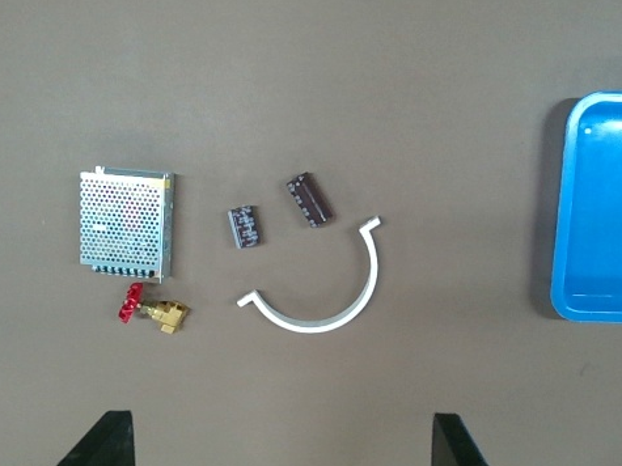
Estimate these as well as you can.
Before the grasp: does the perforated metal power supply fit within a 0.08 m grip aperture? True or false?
false
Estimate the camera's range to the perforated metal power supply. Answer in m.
0.588
